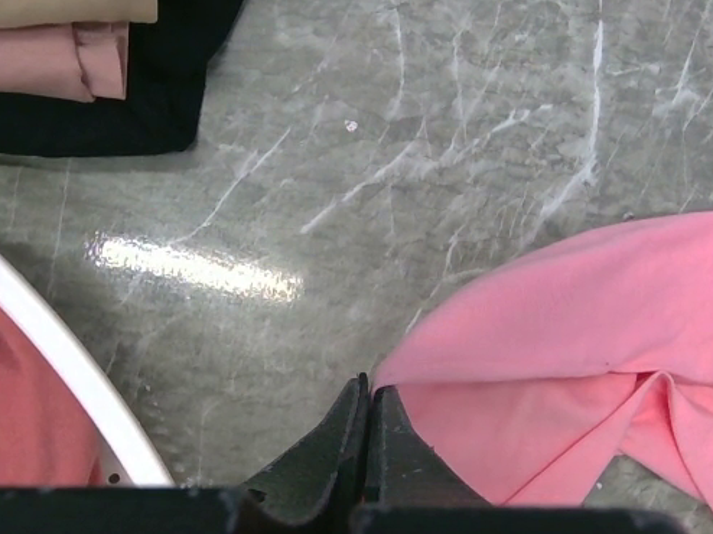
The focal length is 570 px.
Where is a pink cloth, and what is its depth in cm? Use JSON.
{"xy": [71, 62], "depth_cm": 23.4}
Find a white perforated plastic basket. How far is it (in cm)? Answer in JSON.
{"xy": [129, 453], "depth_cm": 20.8}
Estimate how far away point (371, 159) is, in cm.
31.8
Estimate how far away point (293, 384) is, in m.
0.31
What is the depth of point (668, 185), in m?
0.35
